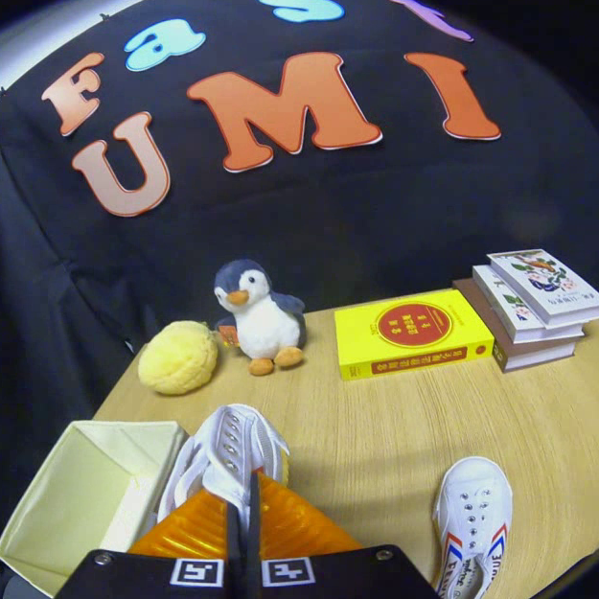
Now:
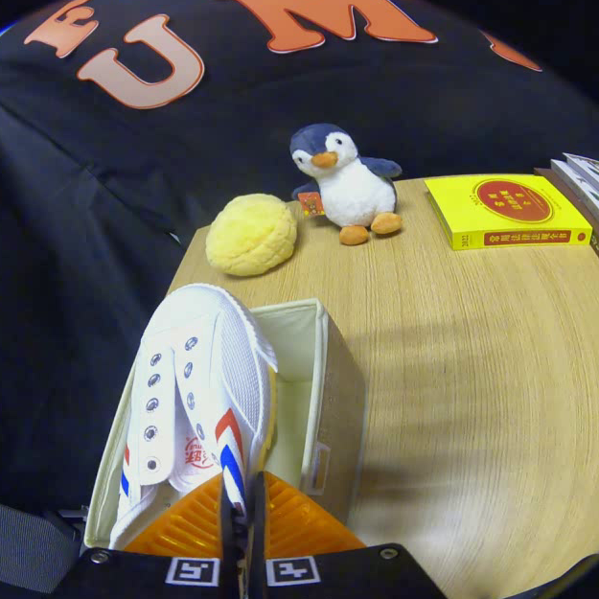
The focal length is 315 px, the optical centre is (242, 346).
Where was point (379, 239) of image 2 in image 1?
[282, 370]
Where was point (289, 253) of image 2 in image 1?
[206, 379]
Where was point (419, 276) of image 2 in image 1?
[305, 404]
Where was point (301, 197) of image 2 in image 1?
[221, 329]
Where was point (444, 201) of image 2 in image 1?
[342, 334]
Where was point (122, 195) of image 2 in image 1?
[89, 296]
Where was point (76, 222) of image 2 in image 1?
[45, 313]
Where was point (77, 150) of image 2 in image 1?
[59, 245]
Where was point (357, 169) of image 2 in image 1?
[266, 305]
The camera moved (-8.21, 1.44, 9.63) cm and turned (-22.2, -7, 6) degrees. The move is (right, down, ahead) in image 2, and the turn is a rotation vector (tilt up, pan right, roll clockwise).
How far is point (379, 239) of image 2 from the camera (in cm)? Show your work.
Same point in image 1: (282, 370)
Lens distortion: too large to triangulate
Depth: about 43.9 cm
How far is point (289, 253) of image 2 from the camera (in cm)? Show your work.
Same point in image 1: (206, 379)
Lens distortion: too large to triangulate
Depth: about 49.3 cm
